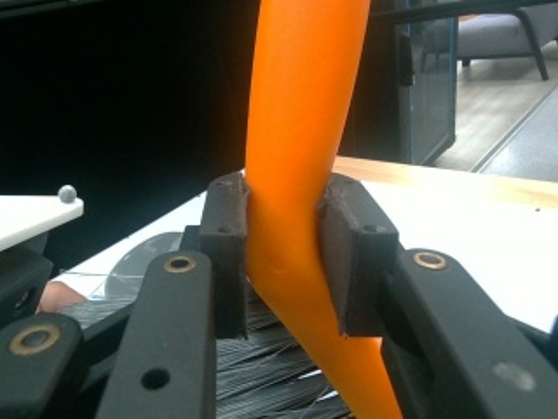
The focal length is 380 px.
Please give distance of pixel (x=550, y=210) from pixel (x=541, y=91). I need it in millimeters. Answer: 2918 mm
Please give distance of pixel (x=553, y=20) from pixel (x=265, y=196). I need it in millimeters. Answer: 3915 mm
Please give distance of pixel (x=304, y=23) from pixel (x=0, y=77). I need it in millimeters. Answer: 996 mm
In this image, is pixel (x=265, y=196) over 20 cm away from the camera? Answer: No
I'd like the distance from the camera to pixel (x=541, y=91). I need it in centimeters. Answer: 273 cm
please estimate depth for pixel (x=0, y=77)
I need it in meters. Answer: 0.81 m
